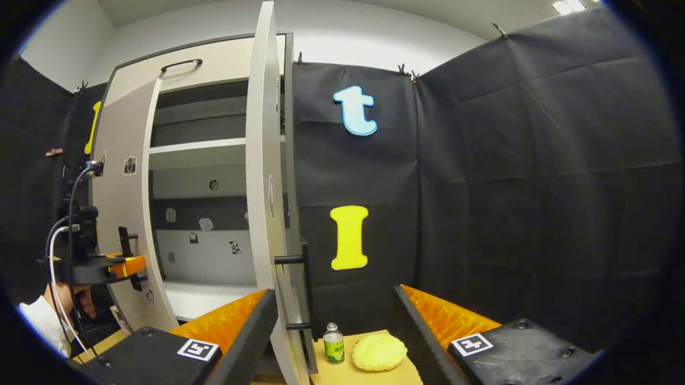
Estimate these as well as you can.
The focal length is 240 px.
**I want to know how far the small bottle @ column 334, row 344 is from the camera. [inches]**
Looks like 25.4 inches.

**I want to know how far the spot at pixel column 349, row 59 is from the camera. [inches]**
Looks like 43.1 inches.

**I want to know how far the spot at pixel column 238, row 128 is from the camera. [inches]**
Looks like 27.8 inches.

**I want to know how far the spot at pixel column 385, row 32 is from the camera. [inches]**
Looks like 46.2 inches.

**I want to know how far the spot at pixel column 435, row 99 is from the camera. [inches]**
Looks like 39.9 inches.

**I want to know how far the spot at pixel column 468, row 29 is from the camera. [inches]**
Looks like 54.0 inches.

